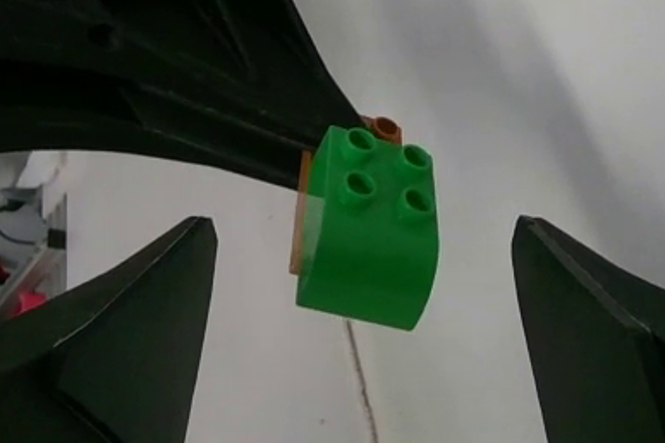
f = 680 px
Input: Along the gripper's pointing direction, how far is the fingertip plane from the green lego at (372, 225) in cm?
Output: 1.2
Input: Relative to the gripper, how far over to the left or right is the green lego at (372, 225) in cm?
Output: 0.2 to the right
